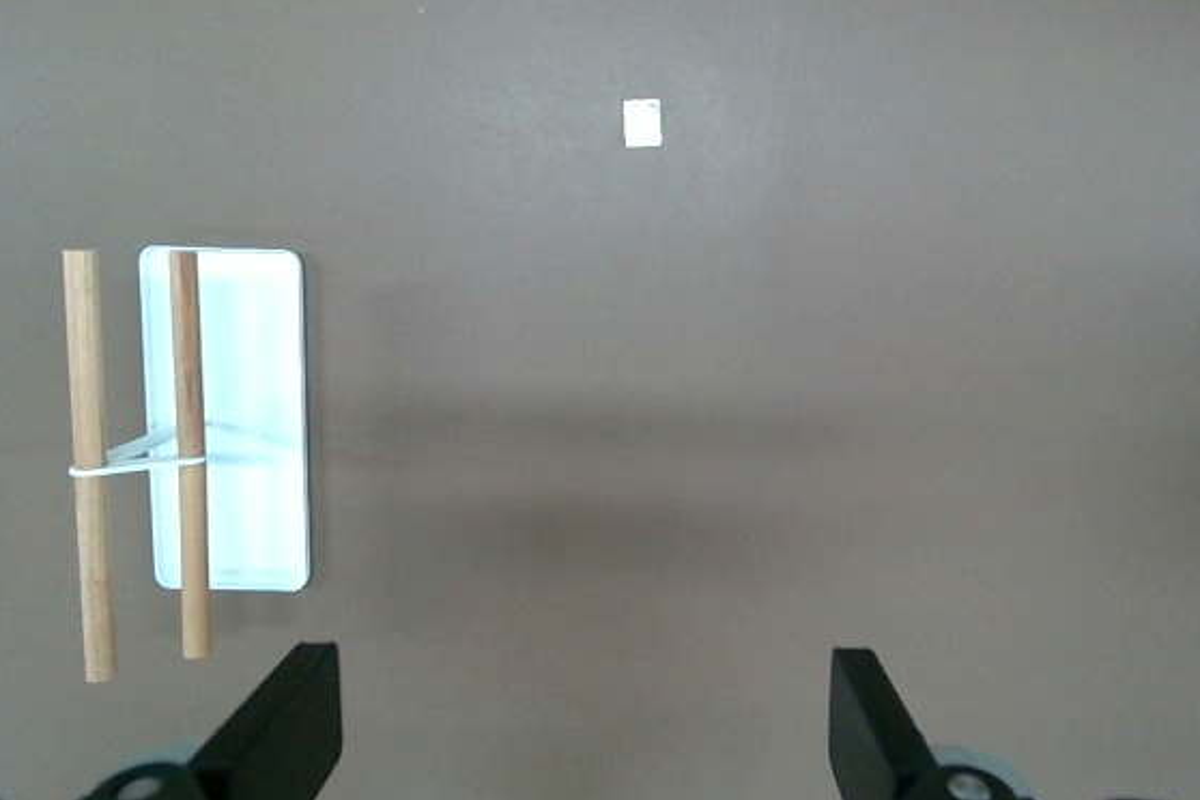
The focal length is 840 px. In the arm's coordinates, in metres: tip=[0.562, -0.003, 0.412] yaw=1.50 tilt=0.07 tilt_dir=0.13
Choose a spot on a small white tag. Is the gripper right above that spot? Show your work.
Small white tag: at (646, 123)
Spot straight below the gripper: (617, 343)
Gap right in the picture ~ 0.024 m
Gap up in the picture ~ 0.147 m
Picture right, in the arm's axes = (cos(yaw), sin(yaw)) = (cos(1.50), sin(1.50)) = (0.071, 0.997)
Picture up, in the arm's axes = (-sin(yaw), cos(yaw)) = (-0.997, 0.071)
Move = gap right * picture right + gap up * picture up = 0.024 * (0.071, 0.997) + 0.147 * (-0.997, 0.071) = (-0.145, 0.034) m
Goal = tip + move = (0.562, -0.003) + (-0.145, 0.034) = (0.417, 0.031) m
Distance to move = sqrt((-0.145)**2 + 0.034**2) = 0.149 m
Lined up (within 0.02 m)? 0.149 >= 0.02, so no
